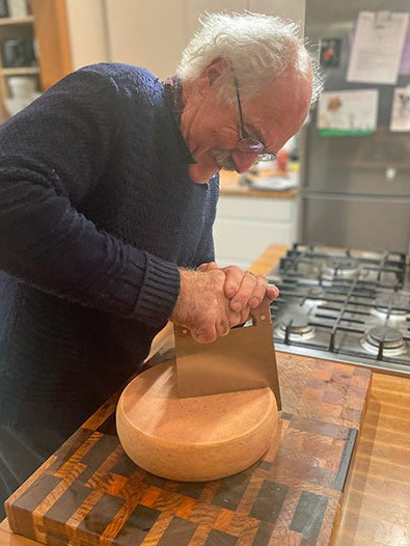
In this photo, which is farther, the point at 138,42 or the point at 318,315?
the point at 138,42

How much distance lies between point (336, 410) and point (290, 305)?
50 centimetres

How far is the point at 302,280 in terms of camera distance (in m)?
1.44

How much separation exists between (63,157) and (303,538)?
0.55 m

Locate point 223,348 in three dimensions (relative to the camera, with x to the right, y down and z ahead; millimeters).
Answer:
(27, 108, 755)

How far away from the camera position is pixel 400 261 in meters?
1.54

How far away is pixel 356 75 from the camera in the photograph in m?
2.25

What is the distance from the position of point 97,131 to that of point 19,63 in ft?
8.80

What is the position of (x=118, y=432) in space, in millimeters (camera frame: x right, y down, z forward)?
(-116, 215, 704)

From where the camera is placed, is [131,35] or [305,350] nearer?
[305,350]

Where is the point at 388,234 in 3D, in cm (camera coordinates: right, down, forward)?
(85, -18, 248)

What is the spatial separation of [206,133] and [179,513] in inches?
22.0

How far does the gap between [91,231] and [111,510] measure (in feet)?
1.16

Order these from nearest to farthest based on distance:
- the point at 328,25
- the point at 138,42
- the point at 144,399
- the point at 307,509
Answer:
the point at 307,509
the point at 144,399
the point at 328,25
the point at 138,42

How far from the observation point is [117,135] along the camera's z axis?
0.77 meters

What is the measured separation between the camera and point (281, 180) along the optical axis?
9.04 ft

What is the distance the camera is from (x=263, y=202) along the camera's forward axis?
2.66 m

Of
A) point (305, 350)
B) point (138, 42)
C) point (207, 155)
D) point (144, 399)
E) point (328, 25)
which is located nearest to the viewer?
point (144, 399)

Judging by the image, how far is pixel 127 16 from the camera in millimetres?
2642

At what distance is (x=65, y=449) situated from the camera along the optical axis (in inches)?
28.5

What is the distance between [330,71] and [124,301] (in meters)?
1.92

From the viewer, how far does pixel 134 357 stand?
959 mm

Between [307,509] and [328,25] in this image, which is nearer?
[307,509]
